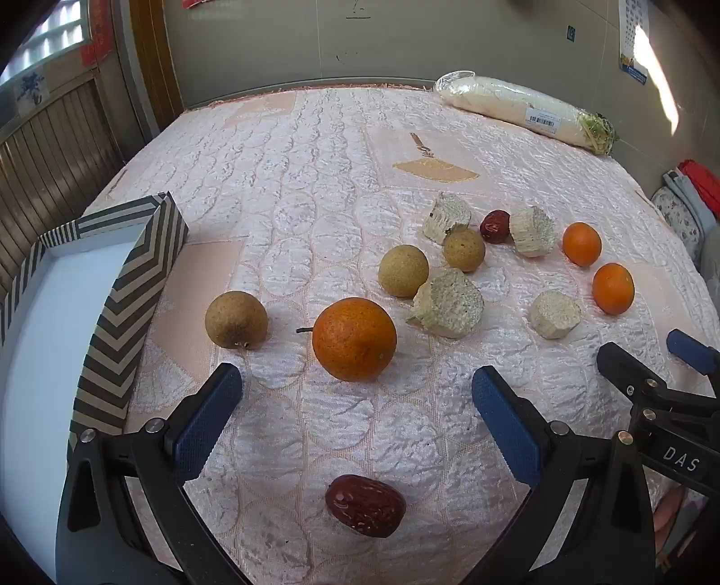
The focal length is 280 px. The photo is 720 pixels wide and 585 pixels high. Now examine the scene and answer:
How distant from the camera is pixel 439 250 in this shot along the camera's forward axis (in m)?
0.156

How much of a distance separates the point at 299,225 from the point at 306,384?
100 millimetres

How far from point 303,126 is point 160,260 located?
22.8 centimetres

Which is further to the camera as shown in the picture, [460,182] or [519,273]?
[460,182]

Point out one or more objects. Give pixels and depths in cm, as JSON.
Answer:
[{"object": "large orange", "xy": [354, 339], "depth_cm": 9.3}, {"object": "striped box", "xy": [131, 297], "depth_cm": 10.8}, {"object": "brown pear", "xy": [236, 320], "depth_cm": 10.5}, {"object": "red date", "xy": [366, 505], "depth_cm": 7.1}, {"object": "pink quilted cloth", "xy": [315, 180], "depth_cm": 19.9}]

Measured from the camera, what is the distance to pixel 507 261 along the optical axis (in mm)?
151

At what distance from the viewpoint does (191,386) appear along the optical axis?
107mm

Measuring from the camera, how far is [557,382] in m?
0.105

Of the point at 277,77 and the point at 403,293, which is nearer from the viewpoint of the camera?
the point at 403,293

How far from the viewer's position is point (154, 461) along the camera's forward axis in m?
0.047

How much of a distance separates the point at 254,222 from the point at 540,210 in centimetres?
18.7

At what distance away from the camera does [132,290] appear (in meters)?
0.110

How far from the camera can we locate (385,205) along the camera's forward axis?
18.0 cm

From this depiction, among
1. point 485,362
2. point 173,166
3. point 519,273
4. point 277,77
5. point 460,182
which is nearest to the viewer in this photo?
point 485,362

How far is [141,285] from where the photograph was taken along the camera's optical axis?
0.117m

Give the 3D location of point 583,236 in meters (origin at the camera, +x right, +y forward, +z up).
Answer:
(0.153, 0.137, 0.039)

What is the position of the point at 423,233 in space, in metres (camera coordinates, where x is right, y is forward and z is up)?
(0.041, 0.164, 0.037)

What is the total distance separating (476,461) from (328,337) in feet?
0.256
